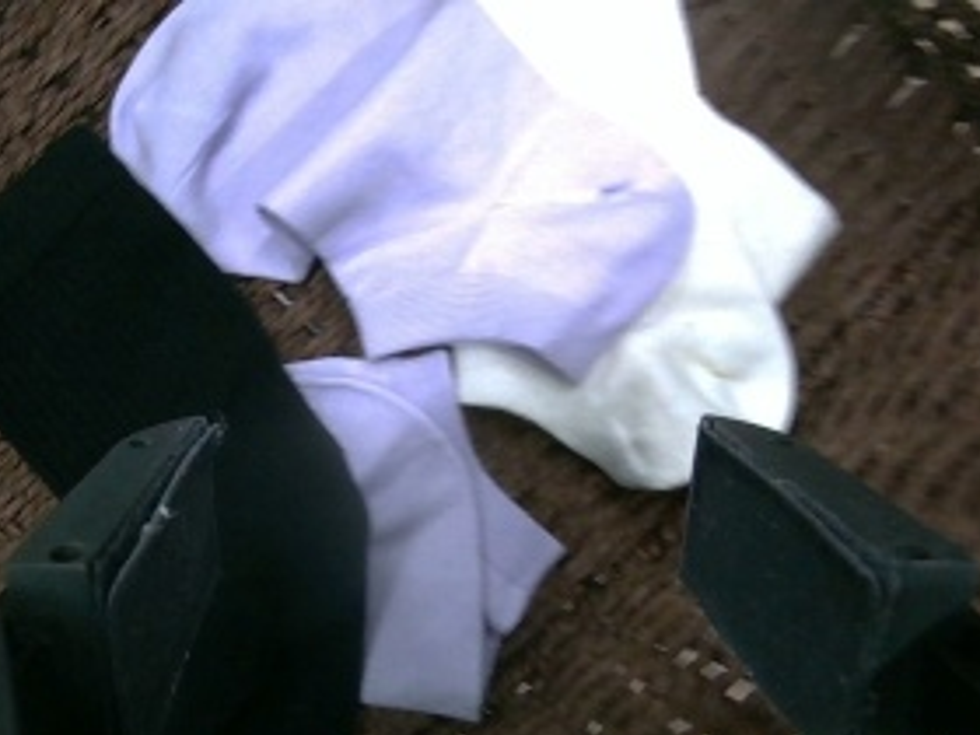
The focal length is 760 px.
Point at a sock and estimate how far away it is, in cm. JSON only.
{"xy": [463, 551], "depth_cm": 20.3}
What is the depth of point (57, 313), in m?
0.202
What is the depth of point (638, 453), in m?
0.205
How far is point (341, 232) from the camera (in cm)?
19.8
